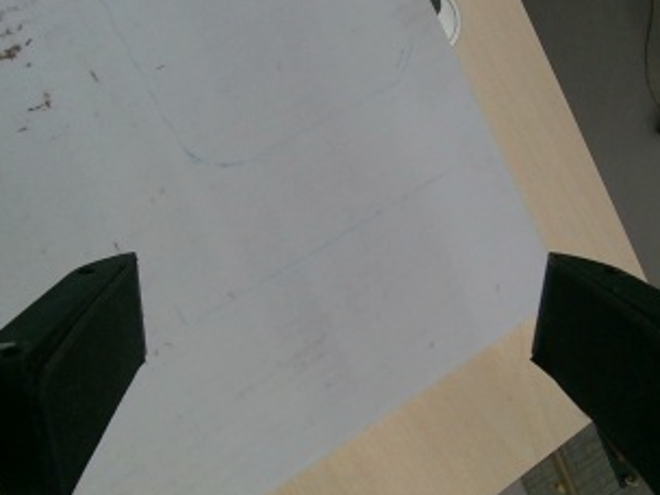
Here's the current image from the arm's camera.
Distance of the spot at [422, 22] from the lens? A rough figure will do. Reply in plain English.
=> 33cm, roughly.
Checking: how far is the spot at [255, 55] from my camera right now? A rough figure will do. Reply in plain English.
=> It's about 30cm away.
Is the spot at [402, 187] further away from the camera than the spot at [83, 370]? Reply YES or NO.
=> YES
